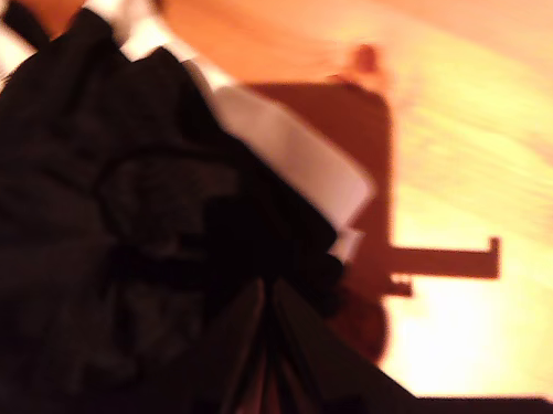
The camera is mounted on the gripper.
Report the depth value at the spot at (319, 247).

Approx. 0.252 meters.

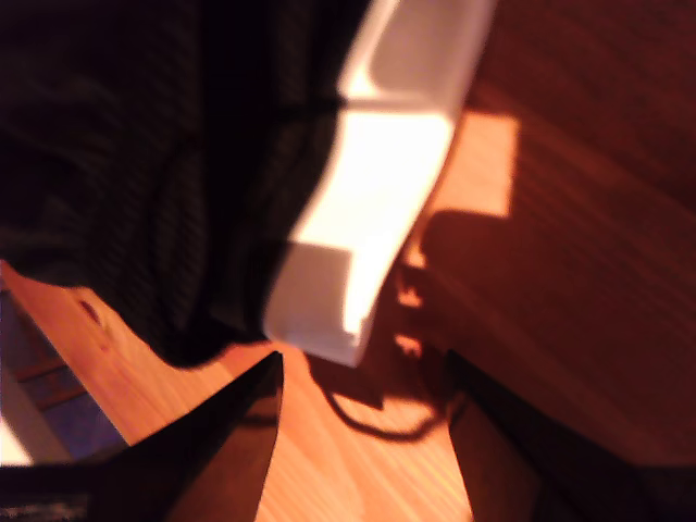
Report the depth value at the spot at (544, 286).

Approx. 0.125 meters.

